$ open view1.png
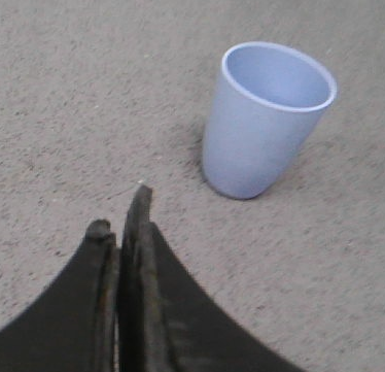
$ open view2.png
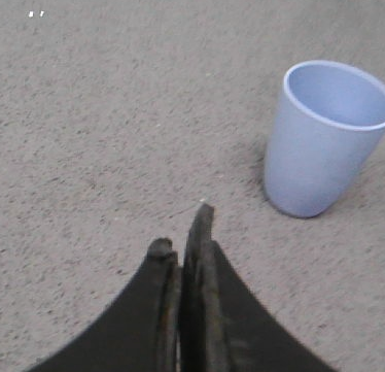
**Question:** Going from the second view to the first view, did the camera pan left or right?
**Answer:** Right

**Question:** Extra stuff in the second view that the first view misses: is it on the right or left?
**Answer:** Left

